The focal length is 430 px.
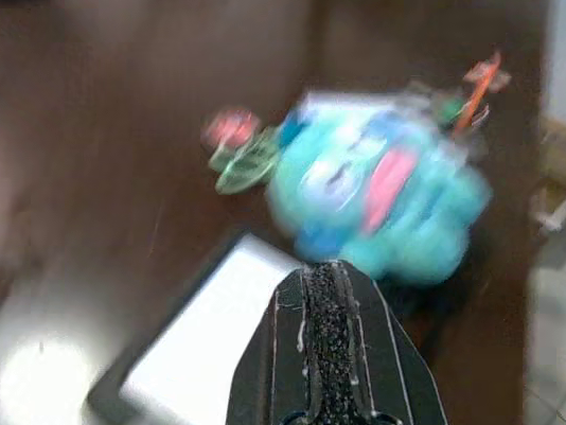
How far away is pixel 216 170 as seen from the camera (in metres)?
0.221

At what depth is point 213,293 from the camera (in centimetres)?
18.1

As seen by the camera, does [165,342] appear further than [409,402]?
Yes

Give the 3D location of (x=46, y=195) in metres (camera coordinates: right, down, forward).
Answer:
(-0.114, -0.008, 0.207)

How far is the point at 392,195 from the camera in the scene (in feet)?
0.604

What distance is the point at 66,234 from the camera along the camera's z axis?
19.5 cm

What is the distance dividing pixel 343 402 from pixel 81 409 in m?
0.123

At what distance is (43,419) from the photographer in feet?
0.480

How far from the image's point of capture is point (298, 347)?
0.073 metres

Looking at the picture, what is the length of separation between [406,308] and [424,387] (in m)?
0.132

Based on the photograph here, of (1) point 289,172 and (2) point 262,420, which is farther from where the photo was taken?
(1) point 289,172

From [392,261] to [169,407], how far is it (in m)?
0.104

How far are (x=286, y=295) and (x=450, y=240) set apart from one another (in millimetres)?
117

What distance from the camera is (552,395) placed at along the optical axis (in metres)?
0.793

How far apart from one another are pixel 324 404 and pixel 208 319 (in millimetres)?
115

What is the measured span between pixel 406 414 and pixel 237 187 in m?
0.164

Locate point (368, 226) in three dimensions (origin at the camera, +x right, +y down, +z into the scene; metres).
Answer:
(0.036, 0.006, 0.182)

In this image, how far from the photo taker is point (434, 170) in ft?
0.634

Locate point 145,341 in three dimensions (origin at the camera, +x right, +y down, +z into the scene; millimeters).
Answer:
(-53, 50, 165)

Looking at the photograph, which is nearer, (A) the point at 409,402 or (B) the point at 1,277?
(A) the point at 409,402

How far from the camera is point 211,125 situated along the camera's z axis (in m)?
0.238
